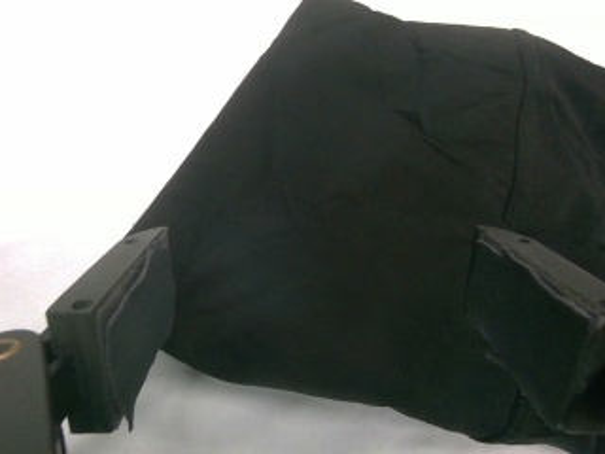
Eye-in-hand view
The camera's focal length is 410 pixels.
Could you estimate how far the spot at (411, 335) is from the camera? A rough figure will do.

5 in

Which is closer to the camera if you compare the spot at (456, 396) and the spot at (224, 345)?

The spot at (224, 345)

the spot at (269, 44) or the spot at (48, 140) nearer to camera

The spot at (48, 140)

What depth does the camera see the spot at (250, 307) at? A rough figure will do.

5 in

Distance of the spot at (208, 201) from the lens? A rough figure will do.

5 in

